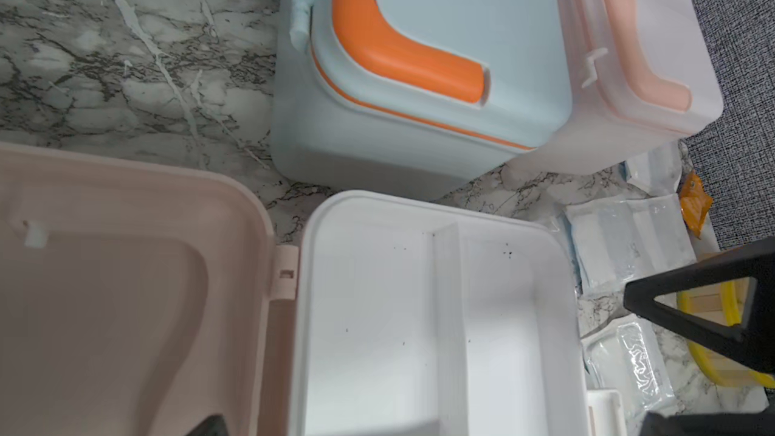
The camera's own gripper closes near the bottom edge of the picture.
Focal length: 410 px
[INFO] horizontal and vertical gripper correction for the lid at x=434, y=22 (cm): 0.5 to the right and 7.2 up
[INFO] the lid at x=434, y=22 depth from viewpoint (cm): 19.4
